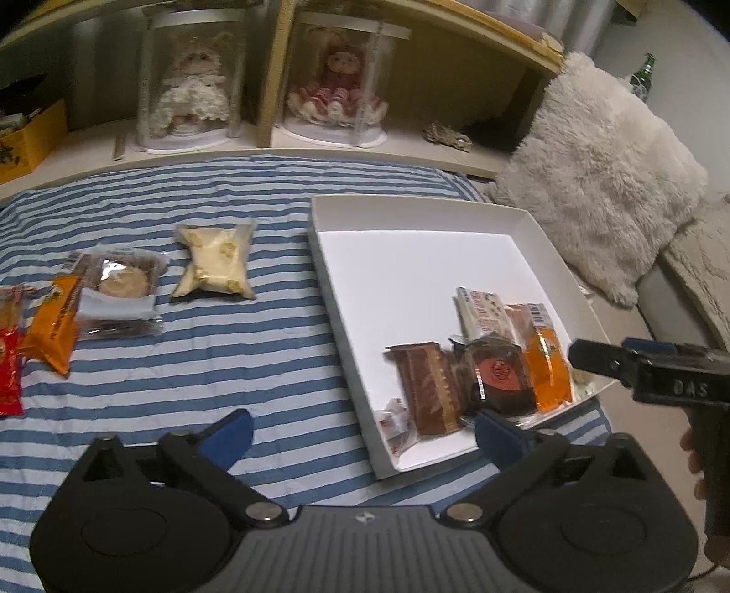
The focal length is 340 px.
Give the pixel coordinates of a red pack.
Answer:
(9, 370)

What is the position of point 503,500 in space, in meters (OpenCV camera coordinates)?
(0.030, 0.037, 0.063)

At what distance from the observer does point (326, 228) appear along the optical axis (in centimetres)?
37.0

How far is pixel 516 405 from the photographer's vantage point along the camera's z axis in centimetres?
28.4

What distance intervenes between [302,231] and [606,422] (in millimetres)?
442

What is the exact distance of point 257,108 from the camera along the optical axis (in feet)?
1.468

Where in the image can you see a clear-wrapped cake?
(121,292)

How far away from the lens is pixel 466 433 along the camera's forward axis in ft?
0.951

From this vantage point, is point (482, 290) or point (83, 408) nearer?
point (83, 408)

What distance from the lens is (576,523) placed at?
49mm

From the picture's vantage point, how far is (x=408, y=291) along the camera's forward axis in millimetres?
359

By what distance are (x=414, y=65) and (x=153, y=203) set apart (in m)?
0.632

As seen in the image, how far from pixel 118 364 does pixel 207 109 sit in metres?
0.380

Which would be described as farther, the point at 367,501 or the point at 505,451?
the point at 367,501

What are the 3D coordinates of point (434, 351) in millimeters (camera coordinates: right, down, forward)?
(64, 18, 310)

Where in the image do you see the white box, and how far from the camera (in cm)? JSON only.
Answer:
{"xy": [347, 292], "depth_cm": 33.8}

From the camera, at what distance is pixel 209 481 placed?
6.9cm

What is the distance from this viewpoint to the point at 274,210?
372 millimetres

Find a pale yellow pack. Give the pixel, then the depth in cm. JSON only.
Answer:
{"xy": [217, 265], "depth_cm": 28.0}

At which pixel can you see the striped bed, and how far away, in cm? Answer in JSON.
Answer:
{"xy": [205, 365], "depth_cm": 25.5}

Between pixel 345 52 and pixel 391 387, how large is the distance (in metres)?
0.530

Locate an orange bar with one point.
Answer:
[55,319]

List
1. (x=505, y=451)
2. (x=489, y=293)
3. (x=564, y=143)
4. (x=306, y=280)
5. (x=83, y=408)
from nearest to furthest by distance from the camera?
(x=505, y=451)
(x=83, y=408)
(x=306, y=280)
(x=489, y=293)
(x=564, y=143)
